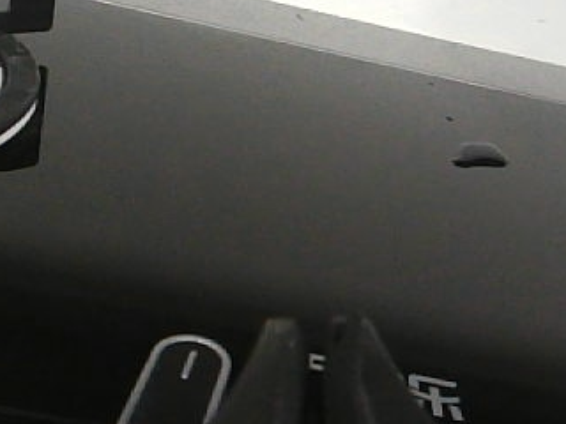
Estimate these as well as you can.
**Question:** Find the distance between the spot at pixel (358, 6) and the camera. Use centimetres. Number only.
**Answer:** 56

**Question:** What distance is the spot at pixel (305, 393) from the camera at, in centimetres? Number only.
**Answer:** 10

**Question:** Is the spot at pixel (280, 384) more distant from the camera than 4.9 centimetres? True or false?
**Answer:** true

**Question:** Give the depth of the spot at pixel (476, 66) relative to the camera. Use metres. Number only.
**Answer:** 0.53

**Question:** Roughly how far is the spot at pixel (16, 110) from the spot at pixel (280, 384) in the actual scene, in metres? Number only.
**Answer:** 0.26

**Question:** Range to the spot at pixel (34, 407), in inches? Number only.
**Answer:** 8

